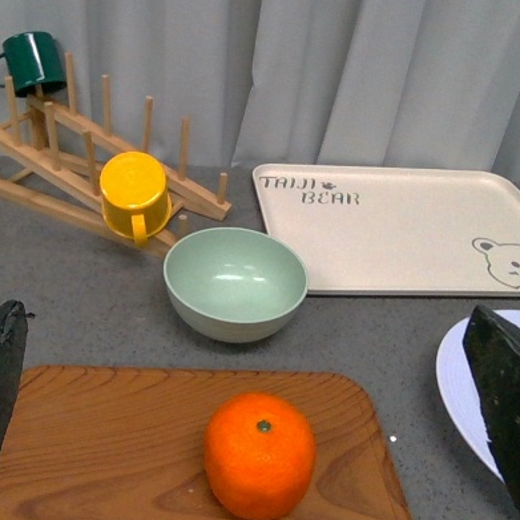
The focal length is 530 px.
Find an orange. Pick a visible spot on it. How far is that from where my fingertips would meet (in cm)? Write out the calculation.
Where the fingertips would meet: at (245, 321), depth ≈ 10.2 cm
Orange: at (260, 455), depth ≈ 32.0 cm
Ahead = object depth - fingertip depth = 32.0 - 10.2 = 21.8 cm
Right of the fingertips ≈ 3.1 cm
Down from the fingertips ≈ 12.1 cm
Total distance = sqrt(ahead^2 + right^2 + down^2) = sqrt(21.8^2 + 3.1^2 + 12.1^2) = 25.1 cm
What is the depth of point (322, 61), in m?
0.71
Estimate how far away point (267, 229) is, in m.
0.63
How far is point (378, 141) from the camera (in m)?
0.76
